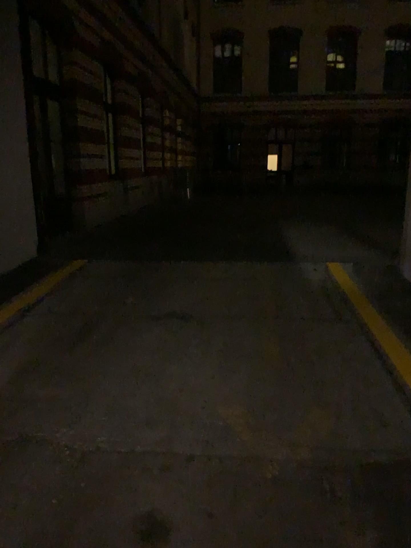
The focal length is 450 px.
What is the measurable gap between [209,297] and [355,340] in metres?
1.48

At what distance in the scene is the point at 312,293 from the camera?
448 centimetres

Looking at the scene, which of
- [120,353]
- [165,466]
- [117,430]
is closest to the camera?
[165,466]

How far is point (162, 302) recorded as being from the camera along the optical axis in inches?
169

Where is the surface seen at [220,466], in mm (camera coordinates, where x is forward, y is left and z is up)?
(2176, -76, -956)

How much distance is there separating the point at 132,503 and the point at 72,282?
3.22 m

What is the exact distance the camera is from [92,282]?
191 inches

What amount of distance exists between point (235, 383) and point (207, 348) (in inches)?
20.6

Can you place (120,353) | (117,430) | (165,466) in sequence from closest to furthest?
(165,466) < (117,430) < (120,353)

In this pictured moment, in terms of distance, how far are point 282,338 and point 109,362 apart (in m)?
1.33

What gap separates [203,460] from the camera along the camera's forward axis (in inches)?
87.4

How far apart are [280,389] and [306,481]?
780 mm

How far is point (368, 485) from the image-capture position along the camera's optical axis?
204 cm

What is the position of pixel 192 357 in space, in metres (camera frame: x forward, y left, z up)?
(3.26, 0.09, -0.64)

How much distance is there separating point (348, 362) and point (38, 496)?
6.94ft

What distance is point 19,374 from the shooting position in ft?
9.98

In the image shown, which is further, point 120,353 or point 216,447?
point 120,353

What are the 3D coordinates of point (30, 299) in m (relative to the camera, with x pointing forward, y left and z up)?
(4.36, 1.68, -0.31)

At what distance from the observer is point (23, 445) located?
92.4 inches

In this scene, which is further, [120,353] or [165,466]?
[120,353]

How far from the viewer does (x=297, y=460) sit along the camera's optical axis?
2.21 metres

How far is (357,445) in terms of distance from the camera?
90.8 inches
